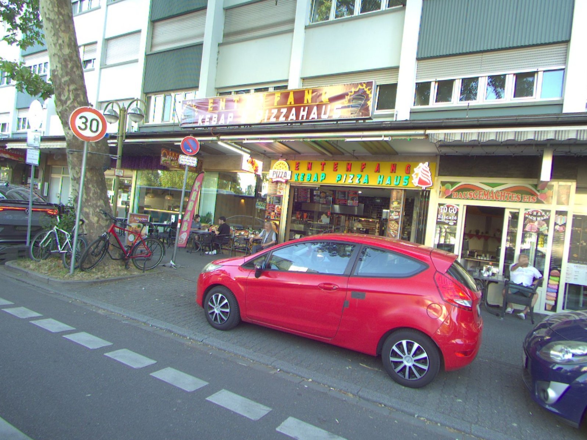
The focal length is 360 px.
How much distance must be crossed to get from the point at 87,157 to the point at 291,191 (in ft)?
20.4

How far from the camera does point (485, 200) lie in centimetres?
855

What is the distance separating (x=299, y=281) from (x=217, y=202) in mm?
9556

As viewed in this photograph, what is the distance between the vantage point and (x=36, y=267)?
6.92 metres

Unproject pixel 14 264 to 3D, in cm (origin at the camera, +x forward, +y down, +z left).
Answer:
(710, 83, 547)

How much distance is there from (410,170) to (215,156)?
22.5ft

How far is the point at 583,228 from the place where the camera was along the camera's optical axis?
26.8 feet

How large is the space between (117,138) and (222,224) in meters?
3.86

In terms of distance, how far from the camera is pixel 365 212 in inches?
630

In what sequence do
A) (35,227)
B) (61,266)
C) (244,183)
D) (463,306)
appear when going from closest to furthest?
(463,306), (61,266), (35,227), (244,183)

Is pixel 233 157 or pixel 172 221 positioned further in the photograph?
pixel 172 221

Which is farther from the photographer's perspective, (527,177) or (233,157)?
(233,157)

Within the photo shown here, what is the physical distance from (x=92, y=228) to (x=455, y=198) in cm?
819

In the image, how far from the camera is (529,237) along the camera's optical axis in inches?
321

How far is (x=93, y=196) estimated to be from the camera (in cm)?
709

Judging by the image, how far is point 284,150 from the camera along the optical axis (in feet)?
35.7

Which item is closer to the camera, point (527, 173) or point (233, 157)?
point (527, 173)

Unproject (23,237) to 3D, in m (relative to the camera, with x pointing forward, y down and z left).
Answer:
(8.26, 0.39, 6.14)

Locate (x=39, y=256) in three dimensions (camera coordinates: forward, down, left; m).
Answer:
(7.52, 0.73, 5.28)

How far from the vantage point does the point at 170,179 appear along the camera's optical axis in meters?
19.2

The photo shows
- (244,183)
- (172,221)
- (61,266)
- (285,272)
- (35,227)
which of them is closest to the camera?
(285,272)

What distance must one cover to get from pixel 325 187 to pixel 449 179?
3.50 metres

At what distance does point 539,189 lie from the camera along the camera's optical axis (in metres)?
7.96
